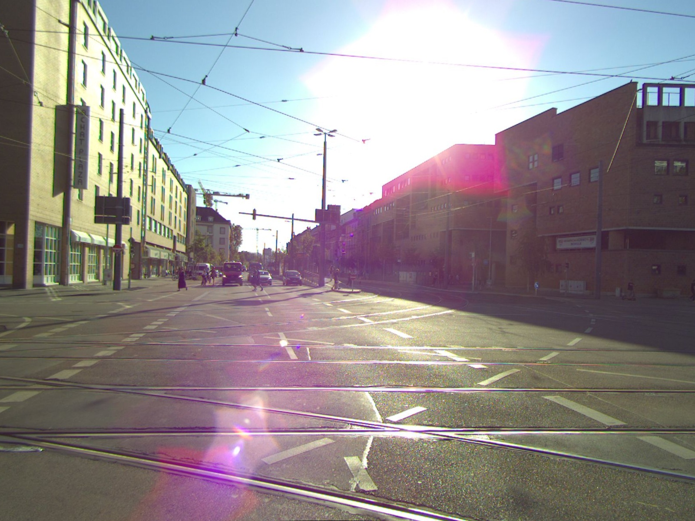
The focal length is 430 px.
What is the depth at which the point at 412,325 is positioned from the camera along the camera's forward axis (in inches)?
488

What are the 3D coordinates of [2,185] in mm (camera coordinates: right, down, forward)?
(-19612, -4109, 23695)

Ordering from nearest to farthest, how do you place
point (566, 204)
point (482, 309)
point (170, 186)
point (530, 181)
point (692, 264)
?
point (482, 309) < point (692, 264) < point (566, 204) < point (530, 181) < point (170, 186)

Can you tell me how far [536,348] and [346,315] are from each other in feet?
22.8

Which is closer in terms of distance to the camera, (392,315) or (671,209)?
(392,315)

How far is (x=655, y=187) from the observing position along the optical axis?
43006 millimetres

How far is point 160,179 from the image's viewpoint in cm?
6550

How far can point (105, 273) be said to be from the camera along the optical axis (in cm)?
3309

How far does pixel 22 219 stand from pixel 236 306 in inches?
636

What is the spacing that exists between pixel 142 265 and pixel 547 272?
52544 mm

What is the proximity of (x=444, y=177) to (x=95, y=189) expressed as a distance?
167 ft

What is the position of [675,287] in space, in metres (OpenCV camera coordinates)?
(30.76, 2.43, 41.31)

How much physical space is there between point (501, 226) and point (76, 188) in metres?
57.5

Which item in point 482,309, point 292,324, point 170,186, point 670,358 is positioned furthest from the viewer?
point 170,186

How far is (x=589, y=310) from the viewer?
65.4 feet

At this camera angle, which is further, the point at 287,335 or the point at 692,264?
the point at 692,264

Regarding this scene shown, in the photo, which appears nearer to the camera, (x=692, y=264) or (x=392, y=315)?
(x=392, y=315)

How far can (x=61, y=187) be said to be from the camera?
1136 inches

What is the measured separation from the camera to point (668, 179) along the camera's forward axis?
4304 centimetres

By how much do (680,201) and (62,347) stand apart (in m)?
52.2

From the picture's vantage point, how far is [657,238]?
4601 cm

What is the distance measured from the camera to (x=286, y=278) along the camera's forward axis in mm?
43849

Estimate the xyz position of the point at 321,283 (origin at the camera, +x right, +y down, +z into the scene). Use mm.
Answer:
(-2568, 2133, 40836)
